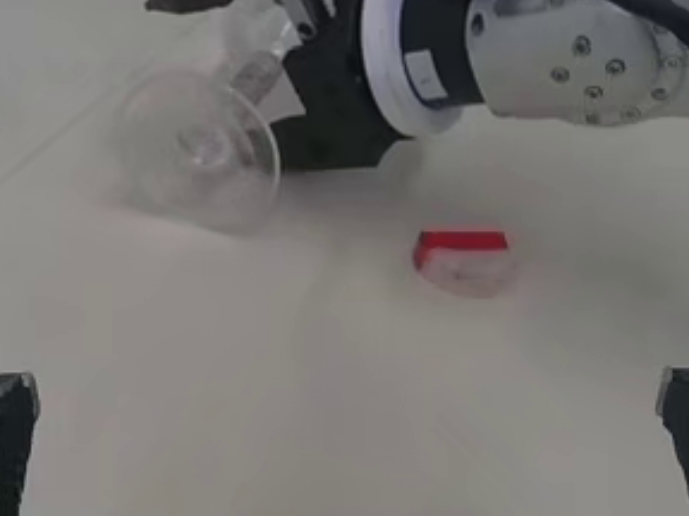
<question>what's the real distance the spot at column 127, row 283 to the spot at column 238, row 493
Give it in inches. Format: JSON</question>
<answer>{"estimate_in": 4.0}</answer>
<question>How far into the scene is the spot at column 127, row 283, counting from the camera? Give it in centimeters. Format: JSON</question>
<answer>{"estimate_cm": 33.5}</answer>
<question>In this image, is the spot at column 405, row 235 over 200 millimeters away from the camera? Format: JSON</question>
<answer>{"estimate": true}</answer>
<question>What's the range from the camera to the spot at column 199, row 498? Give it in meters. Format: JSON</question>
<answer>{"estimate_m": 0.265}</answer>
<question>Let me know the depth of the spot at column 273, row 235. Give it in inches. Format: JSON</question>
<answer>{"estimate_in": 14.4}</answer>
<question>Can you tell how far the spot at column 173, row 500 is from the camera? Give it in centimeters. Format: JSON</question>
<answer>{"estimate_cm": 26.4}</answer>
